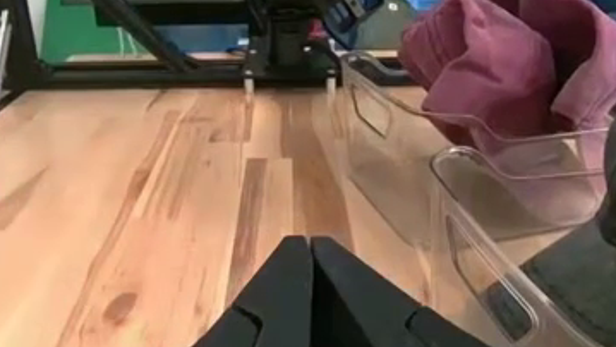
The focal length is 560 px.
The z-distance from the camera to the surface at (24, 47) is 70.5 centimeters.
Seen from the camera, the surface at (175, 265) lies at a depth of 38.1 centimeters.
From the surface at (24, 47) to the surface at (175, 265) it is 49.0 centimeters.
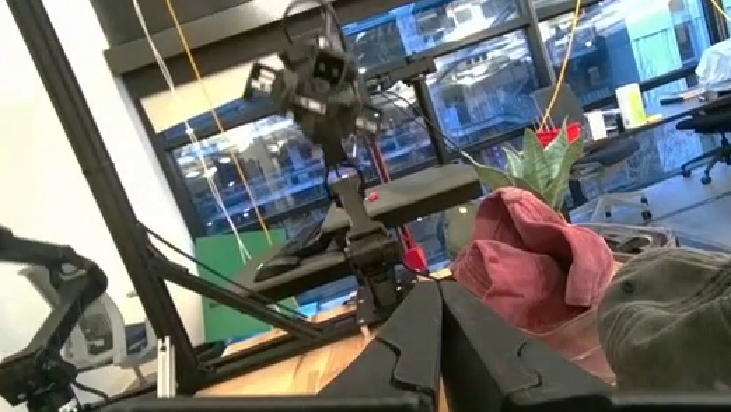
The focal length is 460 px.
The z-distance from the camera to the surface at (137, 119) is 377.7 centimeters.
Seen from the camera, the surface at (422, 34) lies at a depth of 395.9 centimeters.
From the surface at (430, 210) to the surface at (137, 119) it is 337.2 centimeters.
